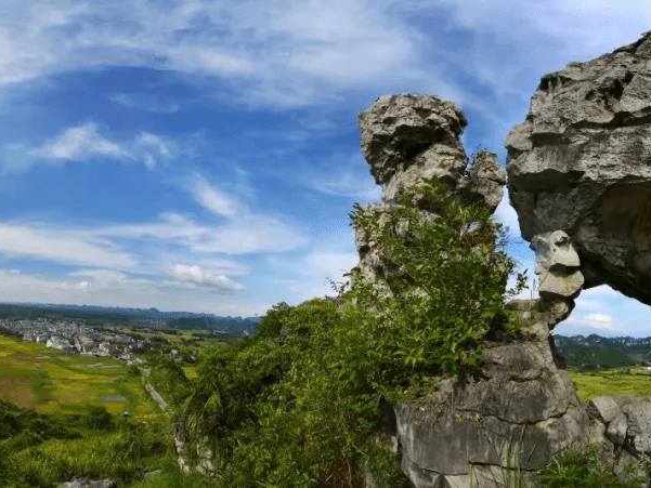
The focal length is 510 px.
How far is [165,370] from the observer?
677 inches

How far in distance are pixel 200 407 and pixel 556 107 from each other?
16017 millimetres

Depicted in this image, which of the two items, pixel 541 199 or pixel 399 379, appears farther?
pixel 541 199

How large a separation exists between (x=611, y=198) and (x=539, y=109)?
410cm

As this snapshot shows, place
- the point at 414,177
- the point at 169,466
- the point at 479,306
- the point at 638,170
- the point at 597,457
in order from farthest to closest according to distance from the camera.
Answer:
the point at 169,466, the point at 414,177, the point at 638,170, the point at 479,306, the point at 597,457

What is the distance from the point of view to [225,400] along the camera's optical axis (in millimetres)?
16616

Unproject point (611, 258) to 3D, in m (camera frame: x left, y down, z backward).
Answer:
(-10.69, 0.53, -18.26)

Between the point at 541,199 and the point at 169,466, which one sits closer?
the point at 541,199

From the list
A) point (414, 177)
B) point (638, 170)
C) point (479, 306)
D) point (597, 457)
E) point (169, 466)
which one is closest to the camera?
point (597, 457)

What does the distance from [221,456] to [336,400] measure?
5926mm

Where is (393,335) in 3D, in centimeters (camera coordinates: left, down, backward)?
(-169, 224, -1223)

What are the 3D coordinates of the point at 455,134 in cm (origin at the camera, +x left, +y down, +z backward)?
(-535, -447, -2040)

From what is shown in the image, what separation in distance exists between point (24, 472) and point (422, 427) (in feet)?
80.5

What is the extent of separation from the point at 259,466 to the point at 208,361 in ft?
17.0

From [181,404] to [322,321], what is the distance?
5481 mm

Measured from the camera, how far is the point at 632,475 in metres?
10.0

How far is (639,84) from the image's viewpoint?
55.1 ft

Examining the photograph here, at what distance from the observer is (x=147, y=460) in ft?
121

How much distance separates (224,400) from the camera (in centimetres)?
1662

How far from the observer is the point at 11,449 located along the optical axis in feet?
117

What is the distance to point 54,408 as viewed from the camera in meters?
71.8

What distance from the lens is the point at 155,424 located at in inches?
1099
